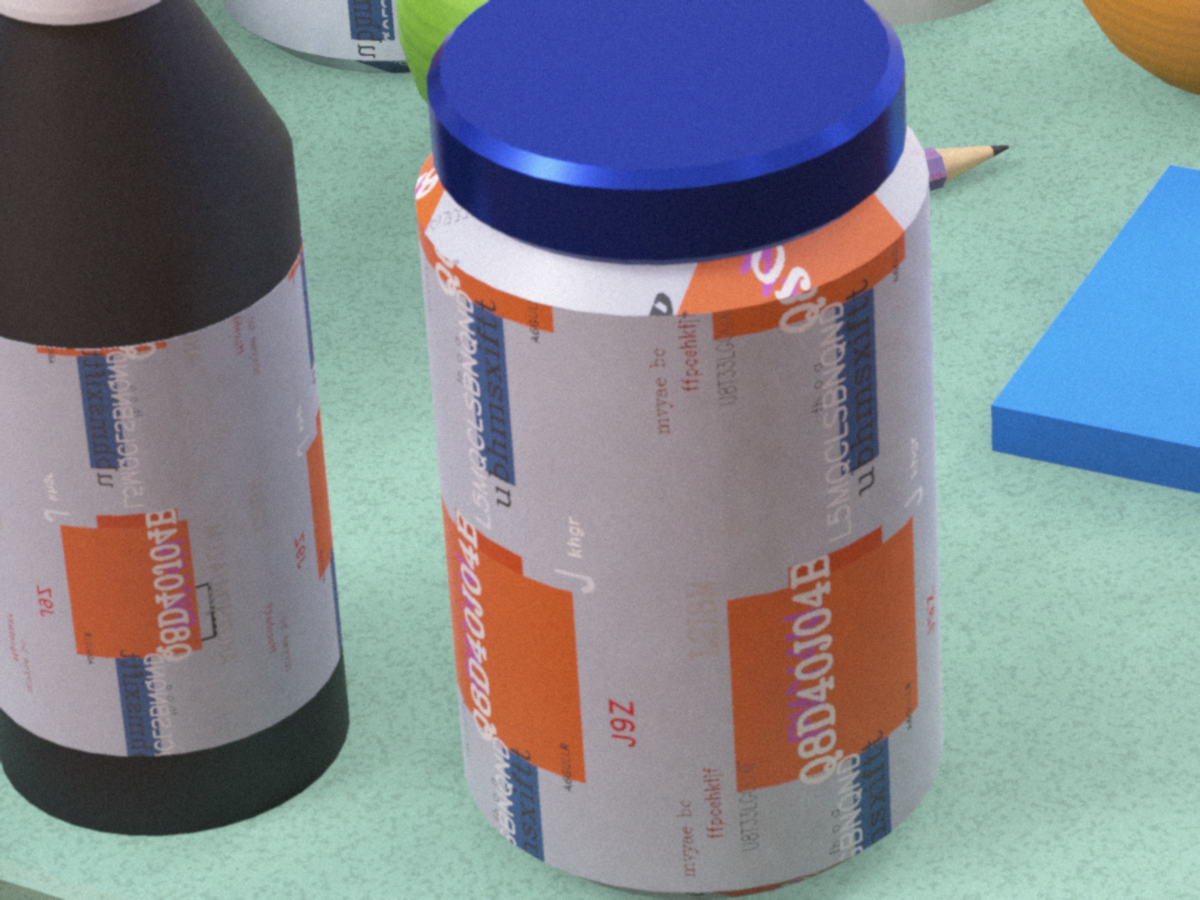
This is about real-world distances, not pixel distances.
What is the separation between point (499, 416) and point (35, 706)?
0.099m

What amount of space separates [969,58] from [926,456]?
24.0 cm

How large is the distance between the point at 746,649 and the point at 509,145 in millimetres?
82

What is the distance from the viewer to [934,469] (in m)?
0.773

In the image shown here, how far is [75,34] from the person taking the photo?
745mm

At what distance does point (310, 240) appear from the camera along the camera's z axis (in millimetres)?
949

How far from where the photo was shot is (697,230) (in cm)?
71.8

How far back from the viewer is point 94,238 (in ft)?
2.456

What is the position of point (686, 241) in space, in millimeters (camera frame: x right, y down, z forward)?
(12, -28, 719)

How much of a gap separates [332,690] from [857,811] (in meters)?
0.087

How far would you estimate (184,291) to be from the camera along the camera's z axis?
2.478 ft

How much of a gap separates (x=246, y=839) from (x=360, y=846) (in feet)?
0.057

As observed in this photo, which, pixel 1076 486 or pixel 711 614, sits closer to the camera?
pixel 711 614

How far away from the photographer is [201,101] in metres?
0.754

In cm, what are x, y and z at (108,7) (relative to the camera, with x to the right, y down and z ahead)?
(-6.8, -6.1, 74.2)

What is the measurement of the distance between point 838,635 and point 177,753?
0.105 metres

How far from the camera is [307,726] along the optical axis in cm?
80.7

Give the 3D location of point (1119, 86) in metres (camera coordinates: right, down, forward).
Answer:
(0.095, -0.067, 0.980)

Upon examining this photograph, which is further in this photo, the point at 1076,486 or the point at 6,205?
the point at 1076,486

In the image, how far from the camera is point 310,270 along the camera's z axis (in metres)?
0.941

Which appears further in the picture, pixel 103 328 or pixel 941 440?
pixel 941 440
